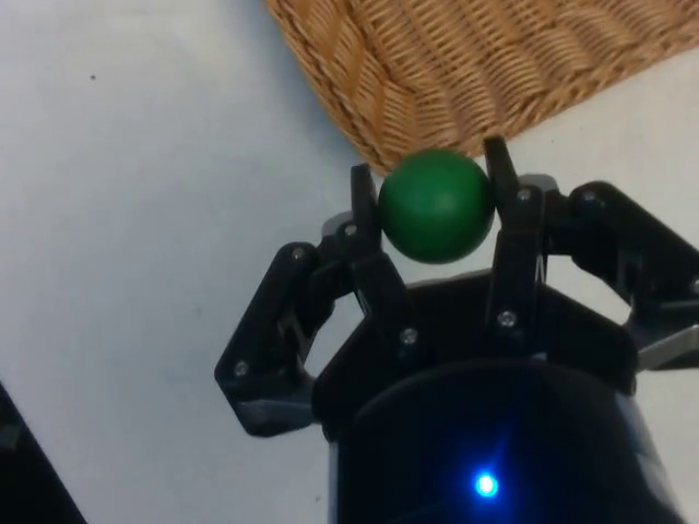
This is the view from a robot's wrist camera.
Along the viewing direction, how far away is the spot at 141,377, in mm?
About 546 mm.

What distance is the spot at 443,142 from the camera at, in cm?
About 39.0 cm.

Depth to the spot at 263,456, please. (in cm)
About 58.8 cm.

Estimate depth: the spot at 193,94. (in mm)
About 429 mm.

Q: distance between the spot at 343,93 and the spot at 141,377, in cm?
About 30.8 cm.

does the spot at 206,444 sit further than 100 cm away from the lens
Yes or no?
No.

